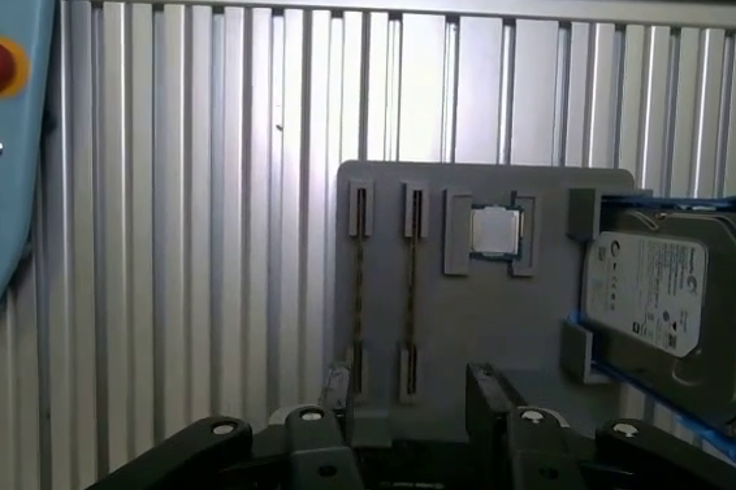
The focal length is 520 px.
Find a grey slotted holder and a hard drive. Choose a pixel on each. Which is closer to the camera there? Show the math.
Grey slotted holder: at (476, 334), depth ≈ 35.8 cm
Hard drive: at (665, 296), depth ≈ 26.6 cm
Depths: 26.6 < 35.8
Closer to the camera: hard drive
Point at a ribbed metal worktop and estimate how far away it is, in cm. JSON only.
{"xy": [190, 245], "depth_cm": 35.5}
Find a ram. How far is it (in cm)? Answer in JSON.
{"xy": [359, 296], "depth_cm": 35.1}
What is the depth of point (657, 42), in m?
0.355
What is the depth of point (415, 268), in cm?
35.1
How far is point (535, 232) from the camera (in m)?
0.344
